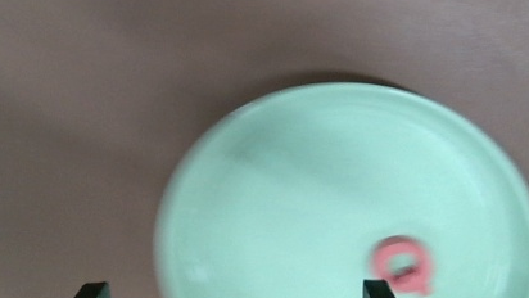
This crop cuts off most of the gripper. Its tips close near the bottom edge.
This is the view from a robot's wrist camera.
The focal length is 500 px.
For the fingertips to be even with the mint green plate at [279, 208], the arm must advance 11.4 cm.
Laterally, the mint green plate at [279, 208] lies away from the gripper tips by 1.8 cm right.
